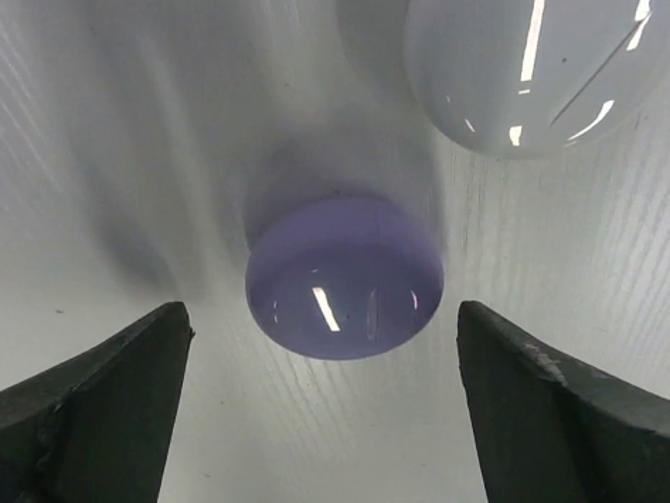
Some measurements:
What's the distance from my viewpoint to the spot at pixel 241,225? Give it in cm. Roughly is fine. About 14 centimeters
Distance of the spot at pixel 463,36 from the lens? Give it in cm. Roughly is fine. About 9 centimeters
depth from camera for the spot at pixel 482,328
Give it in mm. About 125 millimeters
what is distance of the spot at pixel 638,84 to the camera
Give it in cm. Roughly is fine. About 10 centimeters
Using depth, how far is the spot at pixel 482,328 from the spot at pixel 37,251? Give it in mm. About 110 millimeters
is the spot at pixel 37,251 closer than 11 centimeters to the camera No
